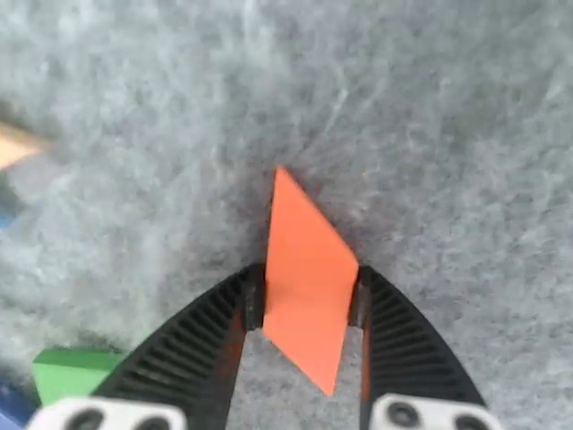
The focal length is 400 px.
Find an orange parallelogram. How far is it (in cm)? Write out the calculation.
Location: (300, 233)
Opposite edges: (265, 276), (353, 286)
Size in the image = √((353 − 265)² + (286 − 276)²) = 89 px
Physical size ≈ 2.5 cm
Depth = focal length × physical size ÷ size in the image = 400 × 2.5 ÷ 89 = 11.2 cm
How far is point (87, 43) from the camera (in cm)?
10.0
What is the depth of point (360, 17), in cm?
9.7
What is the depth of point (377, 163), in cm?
11.0
